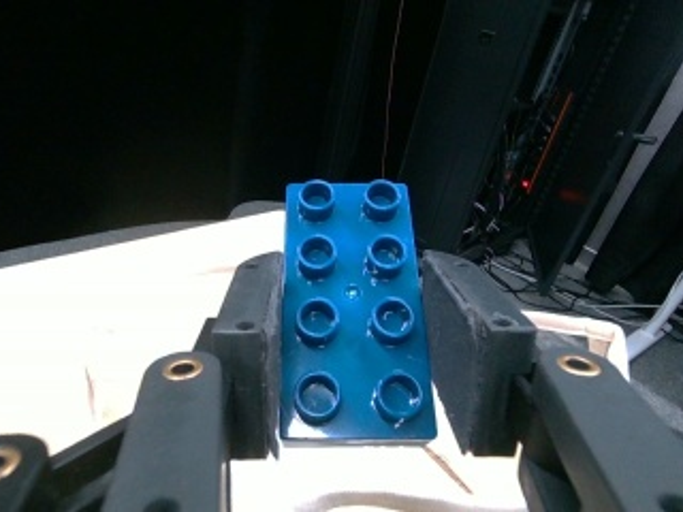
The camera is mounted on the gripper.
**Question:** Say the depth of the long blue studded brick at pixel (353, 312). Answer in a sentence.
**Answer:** The z-distance from the camera to the long blue studded brick at pixel (353, 312) is 0.11 m.

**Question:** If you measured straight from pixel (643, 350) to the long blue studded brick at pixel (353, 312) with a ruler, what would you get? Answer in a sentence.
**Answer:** Taking depth into account, pixel (643, 350) and the long blue studded brick at pixel (353, 312) are 1.96 m apart.

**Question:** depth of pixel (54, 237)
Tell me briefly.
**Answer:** The camera sees pixel (54, 237) at a depth of 1.33 m.

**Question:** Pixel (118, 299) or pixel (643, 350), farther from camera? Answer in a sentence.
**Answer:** Comparing pixel (118, 299) with pixel (643, 350), the object at greater depth is pixel (643, 350).

